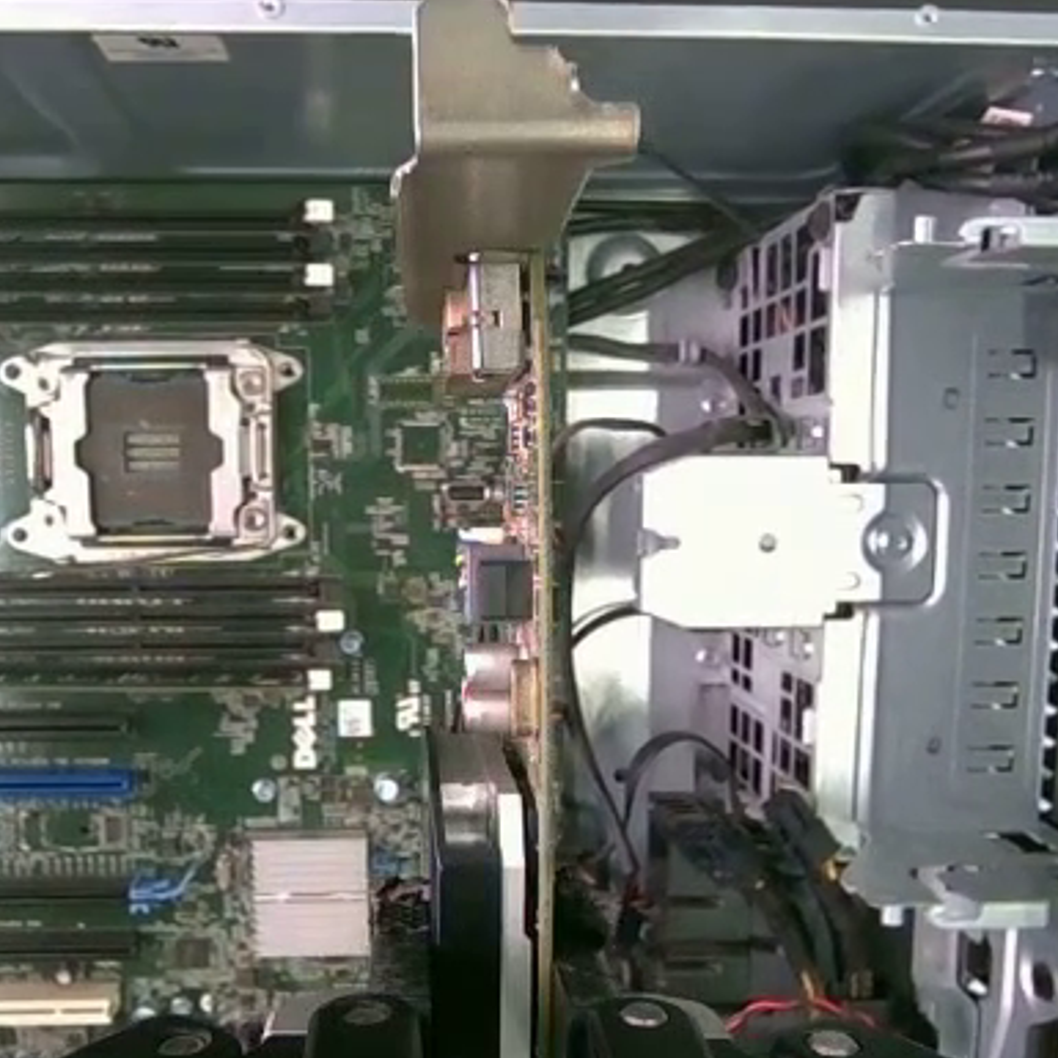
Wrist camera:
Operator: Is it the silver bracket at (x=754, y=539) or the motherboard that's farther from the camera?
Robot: the motherboard
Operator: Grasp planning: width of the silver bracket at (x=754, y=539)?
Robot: roughly 4.7 cm
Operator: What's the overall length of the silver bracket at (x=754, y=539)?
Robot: roughly 8.4 cm
